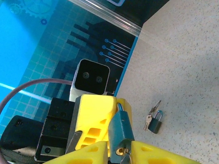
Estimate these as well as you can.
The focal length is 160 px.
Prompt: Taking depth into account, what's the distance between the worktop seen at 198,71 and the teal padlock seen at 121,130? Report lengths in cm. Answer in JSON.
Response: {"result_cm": 26.7}

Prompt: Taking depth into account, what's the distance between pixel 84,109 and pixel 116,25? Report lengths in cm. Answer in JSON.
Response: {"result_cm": 77.2}

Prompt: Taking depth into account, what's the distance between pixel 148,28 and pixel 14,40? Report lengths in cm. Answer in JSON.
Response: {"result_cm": 57.8}

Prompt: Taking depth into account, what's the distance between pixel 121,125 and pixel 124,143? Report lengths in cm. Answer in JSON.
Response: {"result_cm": 1.2}

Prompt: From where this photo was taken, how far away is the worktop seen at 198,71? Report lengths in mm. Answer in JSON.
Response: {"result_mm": 301}

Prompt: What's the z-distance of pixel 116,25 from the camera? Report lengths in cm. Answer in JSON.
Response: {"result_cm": 83.6}

